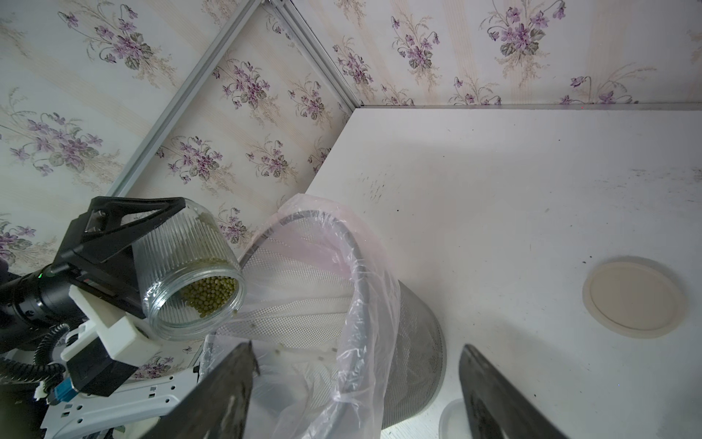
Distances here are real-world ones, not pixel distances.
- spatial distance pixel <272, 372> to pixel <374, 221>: 36 centimeters
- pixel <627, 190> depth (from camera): 34 centimeters
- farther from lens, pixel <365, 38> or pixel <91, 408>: pixel <365, 38>
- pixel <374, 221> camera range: 59 centimeters
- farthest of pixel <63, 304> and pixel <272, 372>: pixel <272, 372>
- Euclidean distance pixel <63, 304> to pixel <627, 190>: 66 centimeters
